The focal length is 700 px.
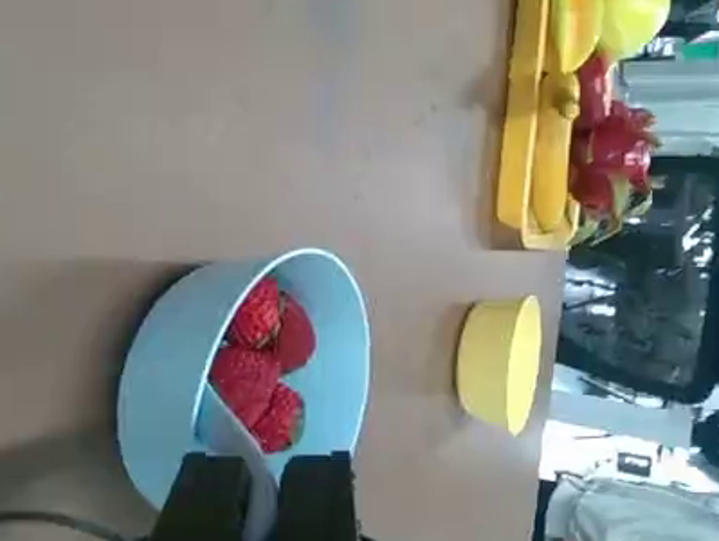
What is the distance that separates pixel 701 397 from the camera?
1.420m

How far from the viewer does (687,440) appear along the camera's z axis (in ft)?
7.802

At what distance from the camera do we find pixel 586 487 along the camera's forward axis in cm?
160.3

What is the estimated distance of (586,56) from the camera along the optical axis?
24.91 inches

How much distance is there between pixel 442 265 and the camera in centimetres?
53.4

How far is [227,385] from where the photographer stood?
251mm

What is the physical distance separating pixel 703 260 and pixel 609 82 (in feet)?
3.011

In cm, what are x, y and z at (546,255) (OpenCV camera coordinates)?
(22.6, -1.9, 86.3)

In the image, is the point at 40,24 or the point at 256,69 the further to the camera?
the point at 256,69

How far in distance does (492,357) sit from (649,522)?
44.54 inches

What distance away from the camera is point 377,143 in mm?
411

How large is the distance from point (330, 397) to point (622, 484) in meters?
1.509

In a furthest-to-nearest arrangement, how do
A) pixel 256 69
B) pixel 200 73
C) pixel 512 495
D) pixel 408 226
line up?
pixel 512 495
pixel 408 226
pixel 256 69
pixel 200 73

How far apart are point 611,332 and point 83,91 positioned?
1.421 meters

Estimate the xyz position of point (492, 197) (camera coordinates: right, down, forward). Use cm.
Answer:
(11.8, -6.5, 63.3)

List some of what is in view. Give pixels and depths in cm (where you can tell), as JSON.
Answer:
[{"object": "spoon", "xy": [253, 495]}, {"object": "blue bowl", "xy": [146, 395], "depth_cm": 22.0}]

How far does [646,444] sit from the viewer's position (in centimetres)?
249.5

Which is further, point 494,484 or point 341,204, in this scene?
point 494,484
